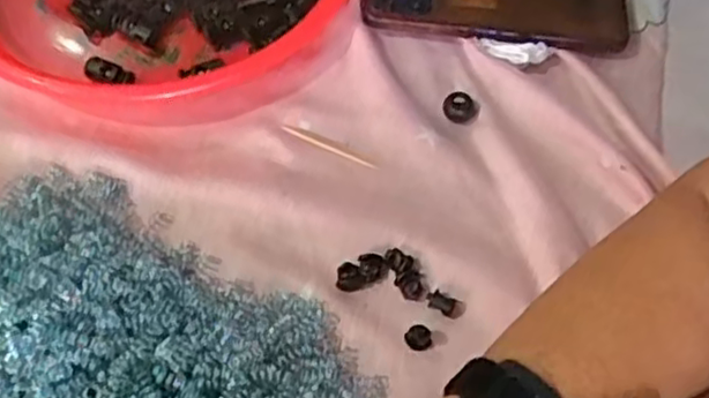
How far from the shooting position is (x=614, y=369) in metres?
0.298

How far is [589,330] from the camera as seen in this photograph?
0.983 feet

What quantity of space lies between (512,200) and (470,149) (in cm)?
3.9

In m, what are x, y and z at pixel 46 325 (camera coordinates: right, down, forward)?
(-0.137, 0.057, 0.338)

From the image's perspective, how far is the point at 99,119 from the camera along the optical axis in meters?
0.425

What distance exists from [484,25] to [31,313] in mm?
294

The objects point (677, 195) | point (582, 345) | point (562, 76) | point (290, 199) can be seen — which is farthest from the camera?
point (562, 76)

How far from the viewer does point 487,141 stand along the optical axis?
0.416 metres

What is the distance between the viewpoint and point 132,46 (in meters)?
0.446

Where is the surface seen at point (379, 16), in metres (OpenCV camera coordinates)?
(0.015, -0.112, 0.452)

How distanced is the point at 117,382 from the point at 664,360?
234 mm

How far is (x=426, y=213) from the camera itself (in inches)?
15.55

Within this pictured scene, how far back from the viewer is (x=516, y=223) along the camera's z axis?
15.29 inches

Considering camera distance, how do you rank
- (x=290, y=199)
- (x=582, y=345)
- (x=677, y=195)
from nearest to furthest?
1. (x=582, y=345)
2. (x=677, y=195)
3. (x=290, y=199)

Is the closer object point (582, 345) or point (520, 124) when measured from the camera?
point (582, 345)

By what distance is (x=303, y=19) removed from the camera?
1.479 ft

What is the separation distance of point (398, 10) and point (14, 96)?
22.7cm

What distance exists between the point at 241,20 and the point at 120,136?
0.102m

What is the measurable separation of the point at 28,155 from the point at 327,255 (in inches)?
6.83

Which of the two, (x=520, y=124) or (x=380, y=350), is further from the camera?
(x=520, y=124)

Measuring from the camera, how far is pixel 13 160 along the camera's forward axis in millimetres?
410

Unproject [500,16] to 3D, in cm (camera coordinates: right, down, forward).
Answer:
(9.0, -11.2, 44.8)

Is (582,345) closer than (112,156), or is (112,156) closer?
(582,345)
